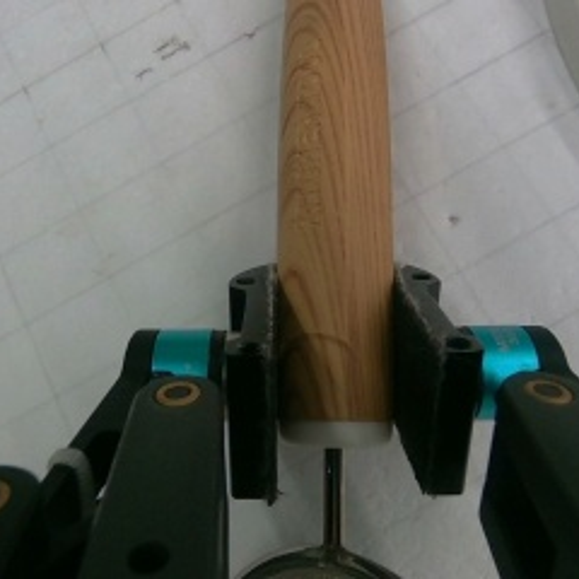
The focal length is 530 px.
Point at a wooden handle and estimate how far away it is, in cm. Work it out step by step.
Pixel: (334, 150)
Opposite edges: (281, 223), (389, 223)
Span in pixels = 389 - 281 = 108 px
True span ~ 1.7 cm
Depth = focal length * true span / span in pixels = 530 * 1.7 / 108 = 8.3 cm
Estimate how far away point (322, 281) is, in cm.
7.9
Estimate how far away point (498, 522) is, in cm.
6.9
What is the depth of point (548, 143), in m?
0.118
